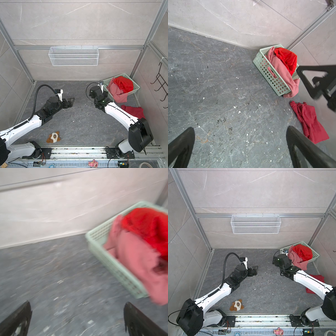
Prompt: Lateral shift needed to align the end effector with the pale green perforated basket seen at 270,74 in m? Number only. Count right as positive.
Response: +0.160

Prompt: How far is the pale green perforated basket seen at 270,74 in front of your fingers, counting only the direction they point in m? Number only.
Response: 0.387

